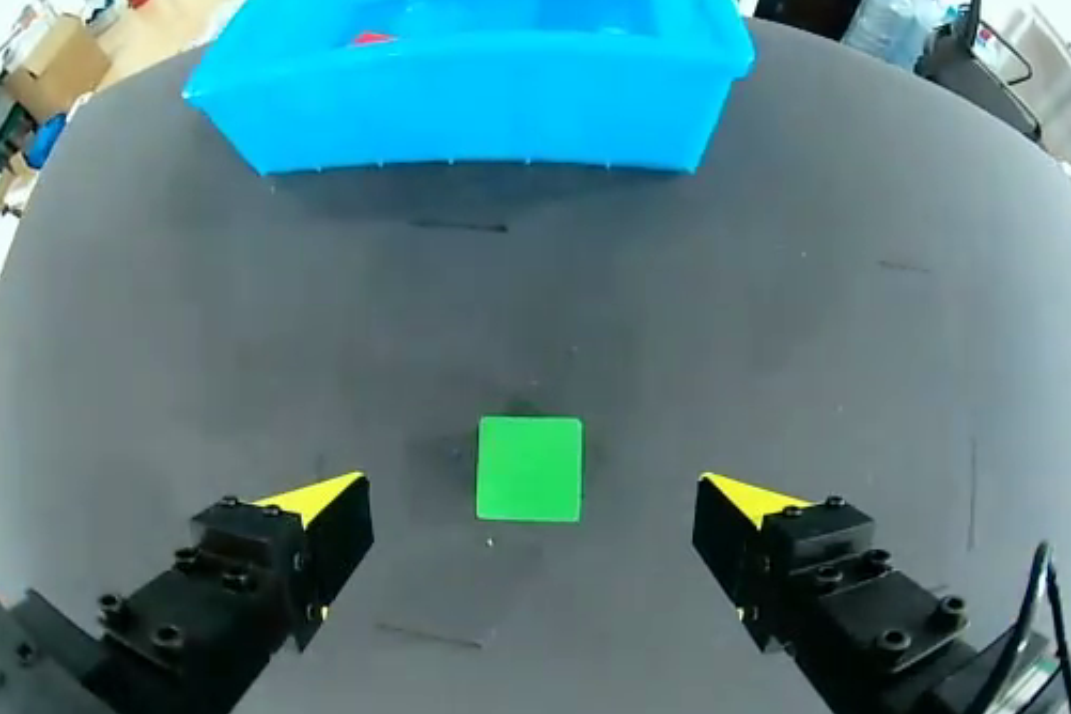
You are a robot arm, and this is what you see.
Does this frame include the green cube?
yep
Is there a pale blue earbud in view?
nope
